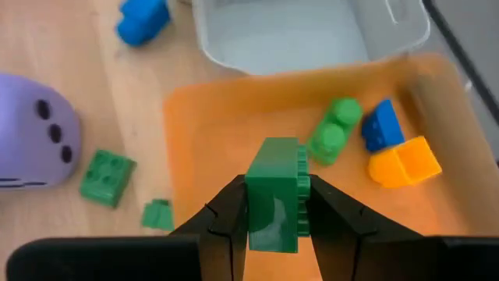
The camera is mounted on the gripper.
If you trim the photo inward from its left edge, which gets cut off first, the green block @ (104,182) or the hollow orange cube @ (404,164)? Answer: The green block.
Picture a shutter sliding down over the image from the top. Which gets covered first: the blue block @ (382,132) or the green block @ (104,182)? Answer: The blue block.
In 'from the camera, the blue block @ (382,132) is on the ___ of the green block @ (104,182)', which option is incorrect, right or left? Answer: Left.
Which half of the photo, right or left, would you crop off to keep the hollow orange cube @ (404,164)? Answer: Left.
